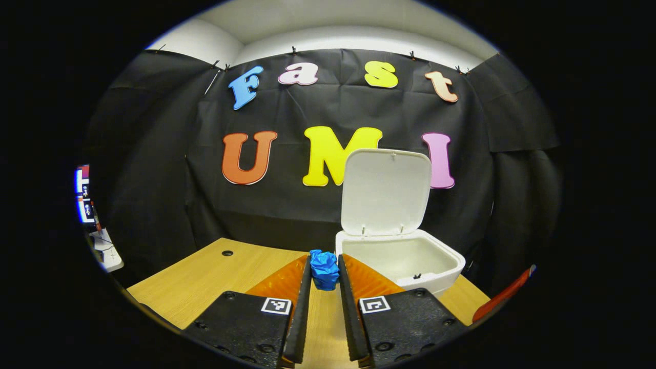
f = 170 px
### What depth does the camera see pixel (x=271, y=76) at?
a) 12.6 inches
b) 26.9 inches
b

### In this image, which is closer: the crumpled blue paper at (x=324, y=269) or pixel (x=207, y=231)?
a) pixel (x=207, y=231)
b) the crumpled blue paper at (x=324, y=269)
b

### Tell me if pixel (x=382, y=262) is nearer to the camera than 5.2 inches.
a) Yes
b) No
b

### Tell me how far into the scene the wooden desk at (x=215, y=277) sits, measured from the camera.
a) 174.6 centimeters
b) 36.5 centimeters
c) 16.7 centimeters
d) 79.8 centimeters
b

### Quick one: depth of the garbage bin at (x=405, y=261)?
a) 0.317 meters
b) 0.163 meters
a

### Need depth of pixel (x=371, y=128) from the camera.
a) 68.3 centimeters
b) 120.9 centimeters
a

